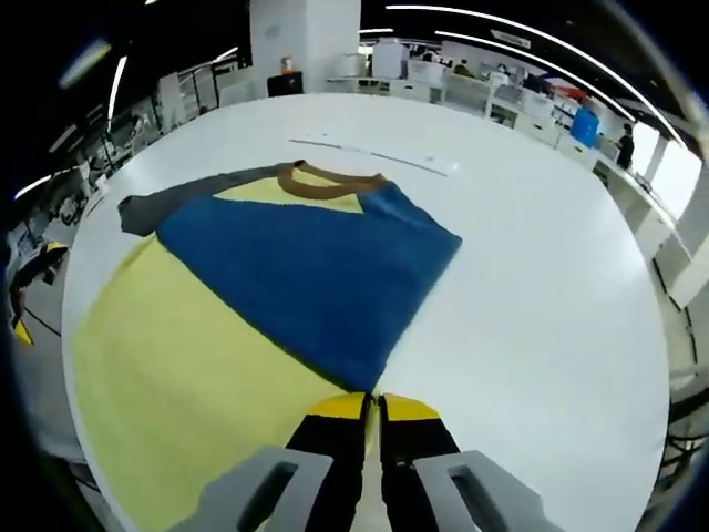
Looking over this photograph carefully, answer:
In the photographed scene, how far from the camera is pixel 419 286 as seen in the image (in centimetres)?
15.9

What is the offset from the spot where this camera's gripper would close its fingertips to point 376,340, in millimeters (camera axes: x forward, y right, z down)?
(7, -6, -22)

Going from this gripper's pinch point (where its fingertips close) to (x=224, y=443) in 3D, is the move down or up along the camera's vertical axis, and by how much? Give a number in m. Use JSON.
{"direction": "down", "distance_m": 0.039}

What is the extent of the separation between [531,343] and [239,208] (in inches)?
11.28

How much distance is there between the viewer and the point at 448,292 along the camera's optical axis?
16.2 cm

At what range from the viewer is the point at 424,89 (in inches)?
57.99

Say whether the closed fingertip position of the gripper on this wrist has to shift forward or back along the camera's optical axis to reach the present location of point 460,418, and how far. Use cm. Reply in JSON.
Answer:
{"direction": "back", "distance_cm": 2.0}

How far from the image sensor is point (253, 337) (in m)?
0.136

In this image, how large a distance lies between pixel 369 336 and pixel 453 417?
6.9cm

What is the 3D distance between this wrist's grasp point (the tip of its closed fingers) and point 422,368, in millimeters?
22

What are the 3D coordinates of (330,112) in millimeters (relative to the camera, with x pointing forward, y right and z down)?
(492, -97, -451)

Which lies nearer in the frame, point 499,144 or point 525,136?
point 499,144

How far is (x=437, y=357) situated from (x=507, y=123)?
245.4cm

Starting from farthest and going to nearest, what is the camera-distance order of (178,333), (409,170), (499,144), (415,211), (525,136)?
(525,136)
(499,144)
(409,170)
(415,211)
(178,333)

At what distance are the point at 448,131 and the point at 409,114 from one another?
0.146m

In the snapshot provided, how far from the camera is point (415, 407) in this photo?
0.088 m

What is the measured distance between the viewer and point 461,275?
0.170m

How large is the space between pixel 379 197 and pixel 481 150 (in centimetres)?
29.8

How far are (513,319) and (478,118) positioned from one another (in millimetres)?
761

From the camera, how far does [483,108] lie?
4.445ft

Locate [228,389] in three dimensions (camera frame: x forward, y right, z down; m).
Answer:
(0.116, -0.085, 0.065)

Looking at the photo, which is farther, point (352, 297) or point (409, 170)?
point (409, 170)

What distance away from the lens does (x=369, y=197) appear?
215mm

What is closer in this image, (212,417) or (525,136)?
(212,417)

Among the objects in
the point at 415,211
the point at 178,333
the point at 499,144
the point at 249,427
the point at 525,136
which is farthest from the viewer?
the point at 525,136

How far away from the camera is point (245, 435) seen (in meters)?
0.101

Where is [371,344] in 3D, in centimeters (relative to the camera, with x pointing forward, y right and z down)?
(13.4, 0.2, 3.5)
